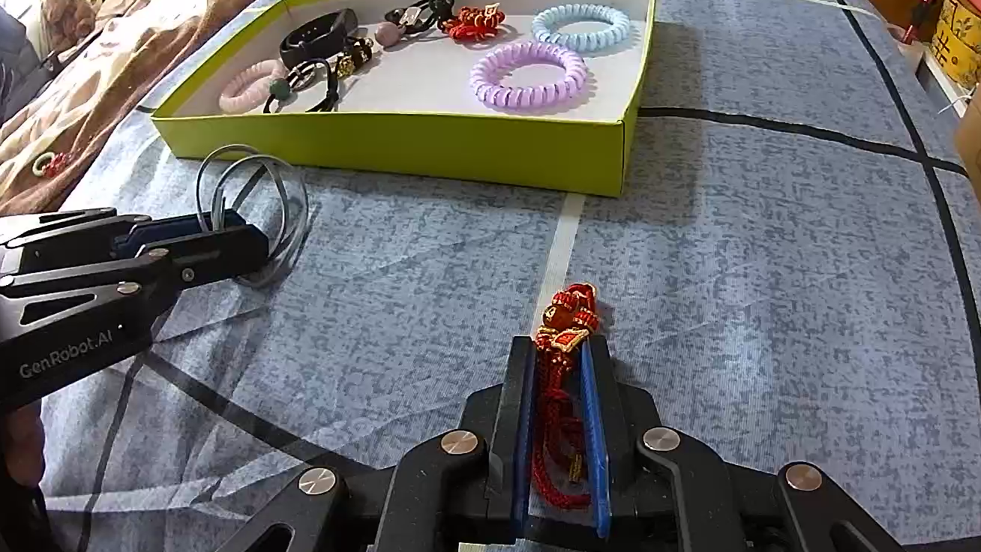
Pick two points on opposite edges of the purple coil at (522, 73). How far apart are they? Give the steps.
True size ≈ 5.4 cm
Edges: (469, 76), (587, 71)
Apparent size = √((587 − 469)² + (76 − 71)²) = 118 px
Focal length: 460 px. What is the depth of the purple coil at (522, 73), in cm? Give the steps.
Depth = focal length × true size / apparent size = 460 × 5.4 / 118 = 21.1 cm
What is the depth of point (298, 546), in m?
0.050
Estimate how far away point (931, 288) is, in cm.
12.3
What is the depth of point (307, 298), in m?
0.146
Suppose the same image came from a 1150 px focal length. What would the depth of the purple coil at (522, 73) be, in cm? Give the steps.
Depth = focal length × true size / apparent size = 1150 × 5.4 / 118 = 52.6 cm
